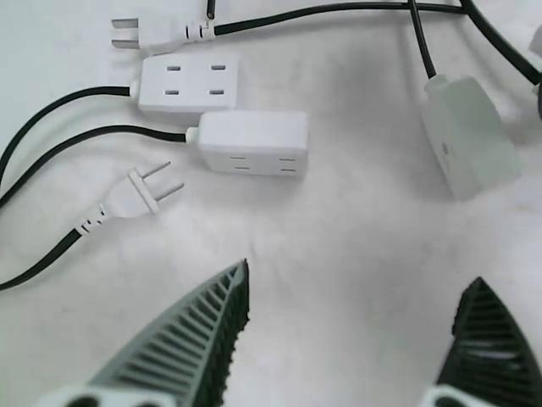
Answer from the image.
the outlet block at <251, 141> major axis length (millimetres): 46
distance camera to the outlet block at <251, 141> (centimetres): 15.4
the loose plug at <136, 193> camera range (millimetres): 171
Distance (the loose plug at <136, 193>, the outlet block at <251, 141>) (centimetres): 5.8
